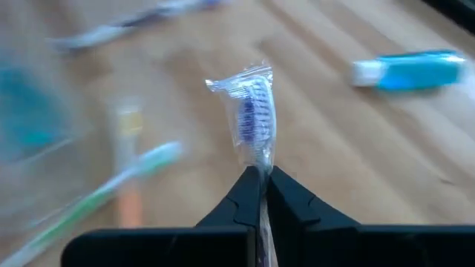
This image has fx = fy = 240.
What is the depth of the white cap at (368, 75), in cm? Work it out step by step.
Real size ≈ 2.2 cm
Edge pixels: (368, 60), (368, 85)
Size in the image = 85 - 60 = 25 px
Distance from the camera = focal length × real size / size in the image = 240 × 2.2 / 25 = 21.1 cm
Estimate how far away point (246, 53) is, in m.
0.245
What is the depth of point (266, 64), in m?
0.238
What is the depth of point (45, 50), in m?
0.260
